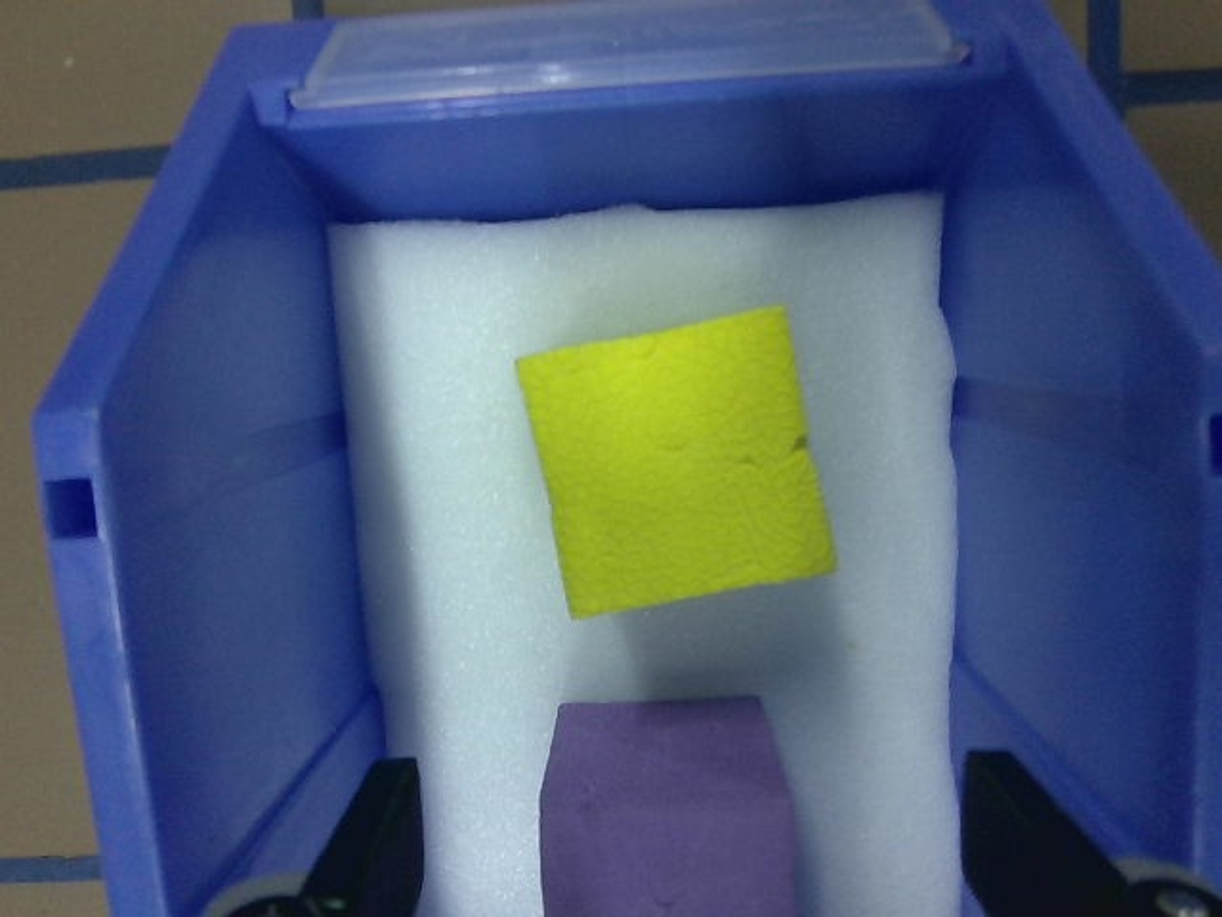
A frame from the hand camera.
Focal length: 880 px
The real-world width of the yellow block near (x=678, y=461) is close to 56 mm.
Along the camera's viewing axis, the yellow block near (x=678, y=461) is 188 mm out.
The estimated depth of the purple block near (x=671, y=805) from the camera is 202 mm.
